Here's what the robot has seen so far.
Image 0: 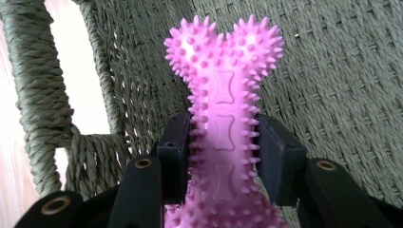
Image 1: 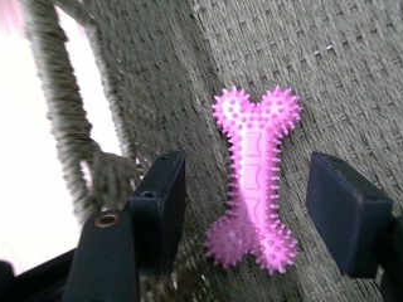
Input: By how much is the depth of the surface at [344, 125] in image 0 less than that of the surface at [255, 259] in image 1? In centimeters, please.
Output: 3.7 cm.
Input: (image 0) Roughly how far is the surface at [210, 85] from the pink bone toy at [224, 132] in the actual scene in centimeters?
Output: 1.9 cm.
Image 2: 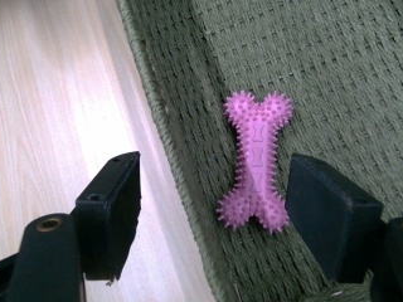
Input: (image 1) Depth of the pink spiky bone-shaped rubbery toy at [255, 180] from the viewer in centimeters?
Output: 16.8 cm.
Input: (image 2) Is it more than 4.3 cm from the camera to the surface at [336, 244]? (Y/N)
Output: Y.
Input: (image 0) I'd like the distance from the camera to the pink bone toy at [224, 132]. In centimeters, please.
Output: 7.8 cm.
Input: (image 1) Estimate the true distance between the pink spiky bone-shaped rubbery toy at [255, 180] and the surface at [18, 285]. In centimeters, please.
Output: 13.0 cm.
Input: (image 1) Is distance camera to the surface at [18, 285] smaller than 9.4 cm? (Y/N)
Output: Y.
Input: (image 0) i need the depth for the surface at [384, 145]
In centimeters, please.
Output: 14.9 cm.
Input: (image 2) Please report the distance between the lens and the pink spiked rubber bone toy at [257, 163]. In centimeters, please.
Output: 22.4 cm.
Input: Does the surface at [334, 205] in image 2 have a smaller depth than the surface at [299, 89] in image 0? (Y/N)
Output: Y.
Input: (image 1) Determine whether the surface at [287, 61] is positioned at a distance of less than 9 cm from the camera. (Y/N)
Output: N.
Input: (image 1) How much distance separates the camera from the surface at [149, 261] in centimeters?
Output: 7.5 cm.
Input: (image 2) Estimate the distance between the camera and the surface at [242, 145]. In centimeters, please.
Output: 23.1 cm.
